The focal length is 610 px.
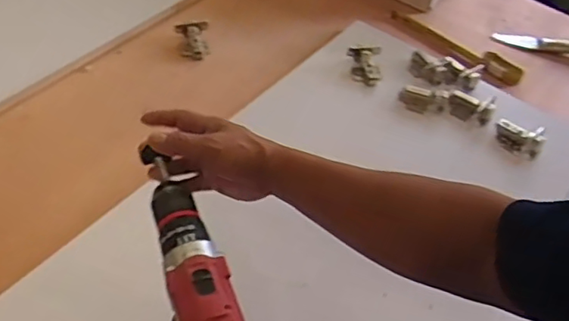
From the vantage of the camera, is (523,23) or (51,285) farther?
(523,23)

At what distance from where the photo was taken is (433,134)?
1.010 metres

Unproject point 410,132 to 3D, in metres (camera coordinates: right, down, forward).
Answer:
(0.211, -0.046, 1.016)

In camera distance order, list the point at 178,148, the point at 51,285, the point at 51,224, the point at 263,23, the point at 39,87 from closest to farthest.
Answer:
the point at 178,148, the point at 51,285, the point at 51,224, the point at 39,87, the point at 263,23

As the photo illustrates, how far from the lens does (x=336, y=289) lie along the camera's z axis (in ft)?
2.529

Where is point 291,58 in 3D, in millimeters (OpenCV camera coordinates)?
(13, -187, 1118)

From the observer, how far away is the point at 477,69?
102.0 cm

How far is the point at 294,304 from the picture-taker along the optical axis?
75.7 cm

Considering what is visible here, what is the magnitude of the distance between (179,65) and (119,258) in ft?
1.373

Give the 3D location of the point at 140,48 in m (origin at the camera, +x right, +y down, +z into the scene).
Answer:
(-0.247, -0.191, 1.042)

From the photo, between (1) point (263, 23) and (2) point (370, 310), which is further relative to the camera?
(1) point (263, 23)

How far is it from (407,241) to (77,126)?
1.959 ft

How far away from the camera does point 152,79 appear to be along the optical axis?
1019 mm

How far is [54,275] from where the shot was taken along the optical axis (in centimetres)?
73.9

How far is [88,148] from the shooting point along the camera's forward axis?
92.5cm

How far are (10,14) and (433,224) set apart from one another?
106.3 centimetres

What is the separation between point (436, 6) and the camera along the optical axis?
1.208 meters

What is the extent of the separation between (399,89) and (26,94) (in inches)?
23.91

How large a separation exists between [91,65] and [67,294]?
43.3 centimetres

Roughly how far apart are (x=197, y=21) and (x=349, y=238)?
643 mm

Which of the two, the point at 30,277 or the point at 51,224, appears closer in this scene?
the point at 30,277

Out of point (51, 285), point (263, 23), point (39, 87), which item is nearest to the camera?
point (51, 285)

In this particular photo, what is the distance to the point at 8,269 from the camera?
2.752 ft
